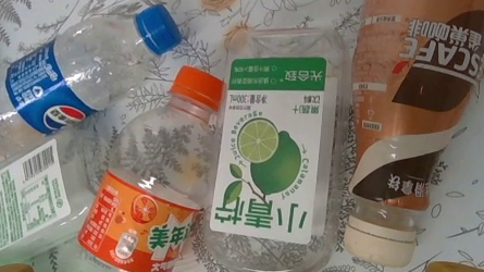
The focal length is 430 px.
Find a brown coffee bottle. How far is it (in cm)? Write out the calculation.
Position in the image: (421, 53)
Edge pixels: (353, 73), (471, 94)
Size in the image = √((471 − 353)² + (94 − 73)²) = 120 px
Real size ≈ 5.2 cm
Distance from the camera = focal length × real size / size in the image = 430 × 5.2 / 120 = 18.6 cm
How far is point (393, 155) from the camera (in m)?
0.193
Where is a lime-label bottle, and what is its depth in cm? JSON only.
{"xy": [276, 184], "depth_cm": 21.1}
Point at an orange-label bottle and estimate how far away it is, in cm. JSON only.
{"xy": [146, 217], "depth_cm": 22.1}
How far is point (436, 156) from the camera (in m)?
0.195
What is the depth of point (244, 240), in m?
0.209
